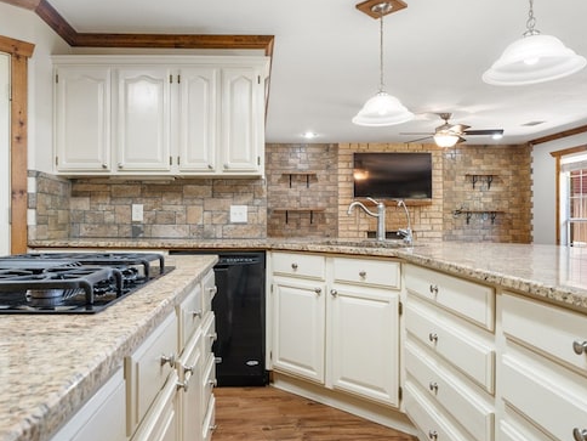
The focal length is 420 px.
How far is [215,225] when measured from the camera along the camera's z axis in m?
3.09

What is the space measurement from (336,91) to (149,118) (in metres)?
2.25

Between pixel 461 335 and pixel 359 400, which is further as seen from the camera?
pixel 359 400

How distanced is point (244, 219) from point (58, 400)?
108 inches

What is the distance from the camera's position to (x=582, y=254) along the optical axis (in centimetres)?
186

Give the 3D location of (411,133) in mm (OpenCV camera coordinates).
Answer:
(1740, -1298, 6444)

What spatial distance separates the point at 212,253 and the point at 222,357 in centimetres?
64

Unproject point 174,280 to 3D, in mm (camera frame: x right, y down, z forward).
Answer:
(-314, 155, 1092)

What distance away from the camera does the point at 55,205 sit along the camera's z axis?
2749 mm

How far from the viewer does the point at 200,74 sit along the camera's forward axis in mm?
2838

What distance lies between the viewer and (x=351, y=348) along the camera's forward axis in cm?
226

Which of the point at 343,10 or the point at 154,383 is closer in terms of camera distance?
the point at 154,383

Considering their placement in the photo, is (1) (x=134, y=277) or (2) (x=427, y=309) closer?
(1) (x=134, y=277)

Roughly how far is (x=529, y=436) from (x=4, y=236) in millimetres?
2596

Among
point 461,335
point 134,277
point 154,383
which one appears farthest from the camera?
point 461,335

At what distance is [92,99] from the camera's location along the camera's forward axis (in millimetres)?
2760

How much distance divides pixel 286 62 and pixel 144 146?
4.79ft

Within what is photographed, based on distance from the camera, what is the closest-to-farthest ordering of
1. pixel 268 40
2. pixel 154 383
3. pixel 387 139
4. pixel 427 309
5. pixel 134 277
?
pixel 154 383
pixel 134 277
pixel 427 309
pixel 268 40
pixel 387 139

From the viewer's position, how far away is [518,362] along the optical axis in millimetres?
1245

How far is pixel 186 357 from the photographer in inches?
44.6

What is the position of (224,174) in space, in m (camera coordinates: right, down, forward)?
(-0.47, -0.32, 2.88)

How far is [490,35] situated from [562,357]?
277cm

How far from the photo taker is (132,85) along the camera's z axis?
9.19 feet
